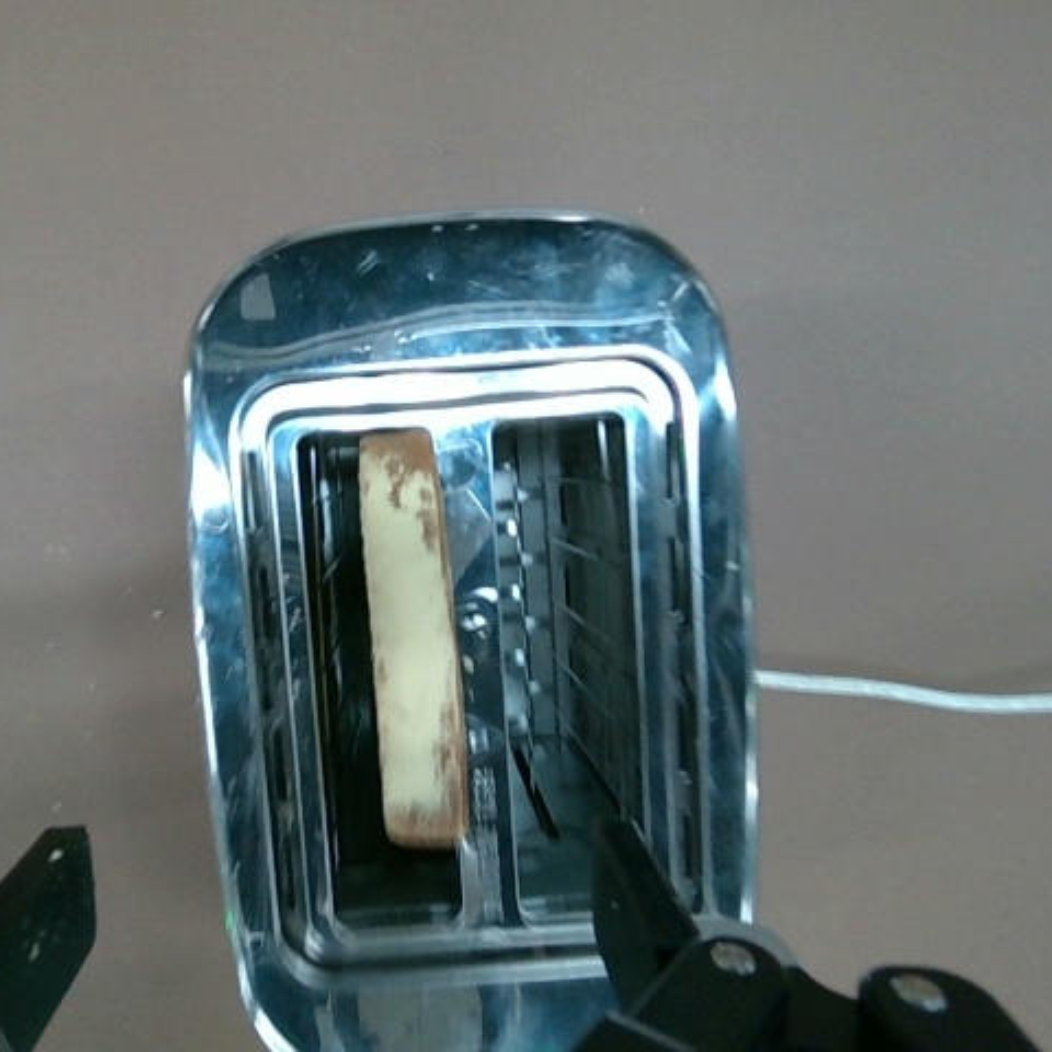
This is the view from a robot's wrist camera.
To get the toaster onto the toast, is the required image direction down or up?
down

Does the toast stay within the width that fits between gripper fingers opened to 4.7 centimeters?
yes

